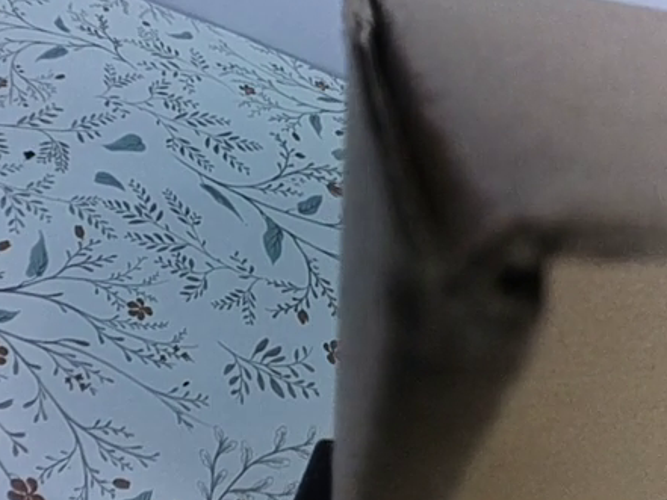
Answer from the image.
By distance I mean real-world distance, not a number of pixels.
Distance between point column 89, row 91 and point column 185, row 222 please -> 142mm.
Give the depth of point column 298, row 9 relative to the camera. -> 484mm.
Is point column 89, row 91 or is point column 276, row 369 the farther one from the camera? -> Point column 89, row 91.
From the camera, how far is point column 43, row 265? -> 273mm.
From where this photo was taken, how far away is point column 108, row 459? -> 233mm.
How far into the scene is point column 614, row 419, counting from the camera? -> 125mm.
